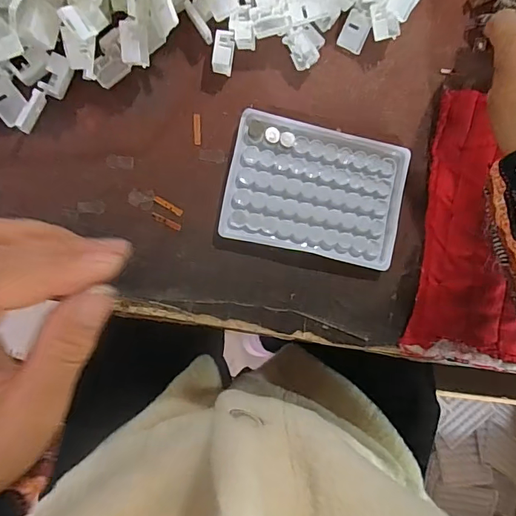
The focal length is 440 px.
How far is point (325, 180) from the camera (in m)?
0.320
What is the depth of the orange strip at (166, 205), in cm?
31.2
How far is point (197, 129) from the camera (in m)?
0.313
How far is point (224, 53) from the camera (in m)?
0.305
